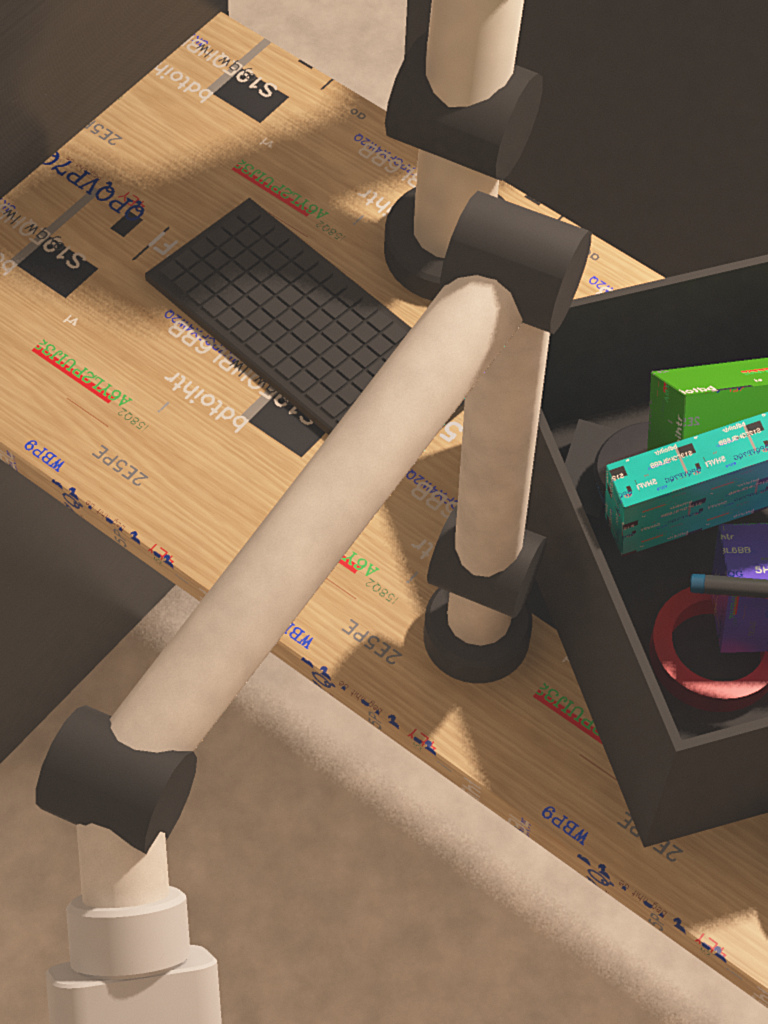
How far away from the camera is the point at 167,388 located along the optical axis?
184.4 centimetres

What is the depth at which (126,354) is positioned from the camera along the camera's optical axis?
1.86 meters

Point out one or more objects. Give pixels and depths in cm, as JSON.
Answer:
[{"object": "keyboard", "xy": [282, 311], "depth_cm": 187.2}]

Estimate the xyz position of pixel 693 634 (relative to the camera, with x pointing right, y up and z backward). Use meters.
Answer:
(0.254, -0.101, -1.722)

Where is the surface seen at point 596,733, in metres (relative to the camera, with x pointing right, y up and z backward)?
(0.170, -0.177, -1.676)

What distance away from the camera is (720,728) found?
167.7cm

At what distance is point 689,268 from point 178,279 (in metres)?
0.80

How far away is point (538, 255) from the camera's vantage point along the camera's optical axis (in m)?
1.24

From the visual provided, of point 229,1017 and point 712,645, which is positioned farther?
point 229,1017

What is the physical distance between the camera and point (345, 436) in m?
1.24

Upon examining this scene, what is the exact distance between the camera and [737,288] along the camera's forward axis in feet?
5.71

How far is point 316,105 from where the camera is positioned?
2.03m

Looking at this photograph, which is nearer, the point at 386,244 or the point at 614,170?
the point at 386,244

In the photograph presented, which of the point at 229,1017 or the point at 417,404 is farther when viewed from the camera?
the point at 229,1017

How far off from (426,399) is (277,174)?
2.600 ft

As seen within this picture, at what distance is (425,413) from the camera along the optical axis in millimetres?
1241

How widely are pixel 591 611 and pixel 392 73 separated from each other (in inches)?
74.69

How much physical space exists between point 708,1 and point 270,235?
22.21 inches
